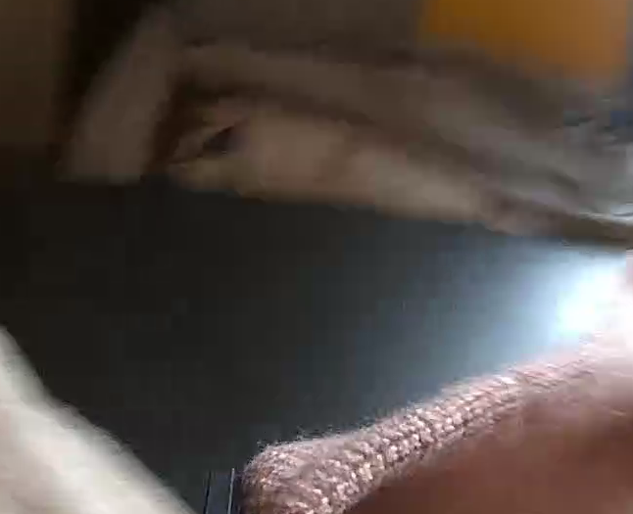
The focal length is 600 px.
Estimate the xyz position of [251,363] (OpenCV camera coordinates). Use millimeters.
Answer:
(-38, 62, 347)

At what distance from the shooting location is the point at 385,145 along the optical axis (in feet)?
2.382

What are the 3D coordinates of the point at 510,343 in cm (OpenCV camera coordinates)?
(13.3, 5.6, 39.7)

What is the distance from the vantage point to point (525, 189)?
0.735 metres

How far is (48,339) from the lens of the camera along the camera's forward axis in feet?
1.100

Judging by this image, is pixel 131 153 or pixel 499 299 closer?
pixel 499 299

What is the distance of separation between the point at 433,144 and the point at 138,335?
1.635 feet

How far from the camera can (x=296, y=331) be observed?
0.373 meters

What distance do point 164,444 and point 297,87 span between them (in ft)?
1.811

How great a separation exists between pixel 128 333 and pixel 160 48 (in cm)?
51.3

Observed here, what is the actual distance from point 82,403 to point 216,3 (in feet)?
2.326

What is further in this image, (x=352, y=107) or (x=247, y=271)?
(x=352, y=107)

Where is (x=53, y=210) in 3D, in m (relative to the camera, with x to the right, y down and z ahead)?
(-0.196, -0.038, 0.427)

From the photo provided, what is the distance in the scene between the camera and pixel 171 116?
70.8 cm

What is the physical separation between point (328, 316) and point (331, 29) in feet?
2.017

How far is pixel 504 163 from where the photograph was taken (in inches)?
29.30

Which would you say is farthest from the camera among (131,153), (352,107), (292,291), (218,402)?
(352,107)

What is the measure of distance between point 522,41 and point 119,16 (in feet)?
2.059

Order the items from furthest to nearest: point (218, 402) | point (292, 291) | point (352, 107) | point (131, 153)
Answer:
point (352, 107) > point (131, 153) > point (292, 291) > point (218, 402)

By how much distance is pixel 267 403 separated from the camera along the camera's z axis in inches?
12.90

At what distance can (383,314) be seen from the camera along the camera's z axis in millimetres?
397

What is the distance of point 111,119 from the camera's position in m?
0.573
